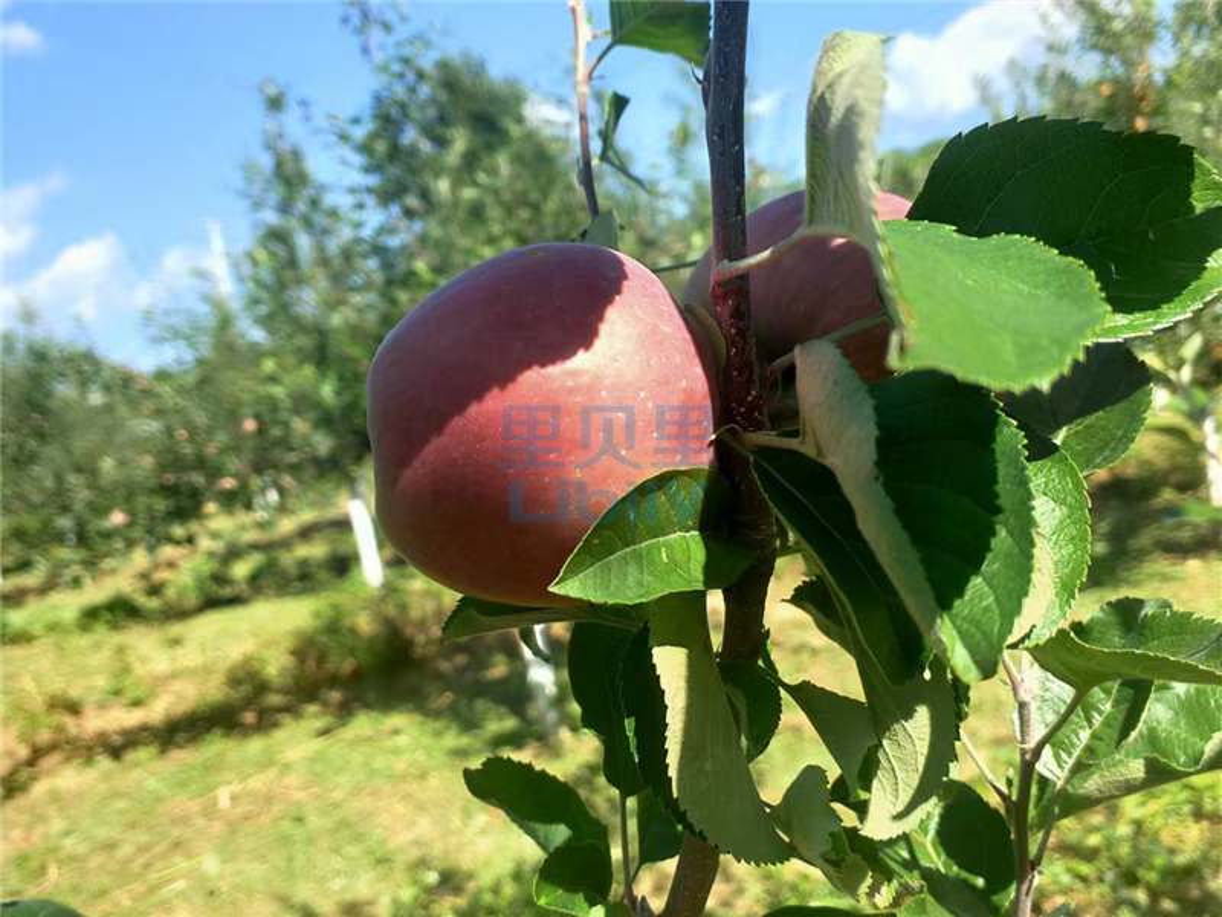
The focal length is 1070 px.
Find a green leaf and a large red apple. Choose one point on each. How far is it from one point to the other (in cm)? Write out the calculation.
Green leaf: pixel (931, 497), depth ≈ 21.3 cm
Large red apple: pixel (530, 414), depth ≈ 26.3 cm
Gap in the image plane ≈ 8.6 cm
Depth gap = 26.3 - 21.3 = 5.0 cm
Total distance = √(gap in the image plane² + depth gap²) = √(8.6² + 5.0²) = 9.9 cm
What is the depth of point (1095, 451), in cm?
32.9
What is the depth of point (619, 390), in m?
0.27
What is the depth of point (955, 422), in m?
0.22
